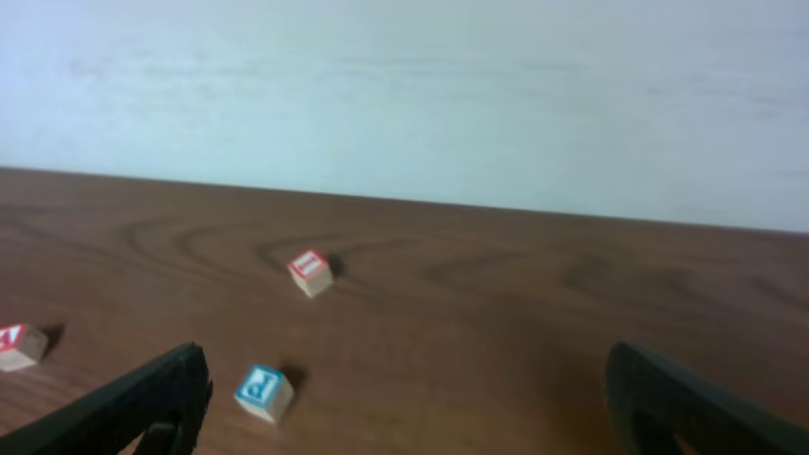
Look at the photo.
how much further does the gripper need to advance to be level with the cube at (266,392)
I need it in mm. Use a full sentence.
The approach depth from the fingertips to the cube at (266,392) is about 162 millimeters.

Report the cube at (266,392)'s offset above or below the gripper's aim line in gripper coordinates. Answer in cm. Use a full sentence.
The up/down offset of the cube at (266,392) from the tool axis, in the gripper's own frame, is 17.8 centimeters down.

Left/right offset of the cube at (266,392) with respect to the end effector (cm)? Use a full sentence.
Relative to the jaws, the side-to-side position of the cube at (266,392) is 10.6 centimeters to the left.

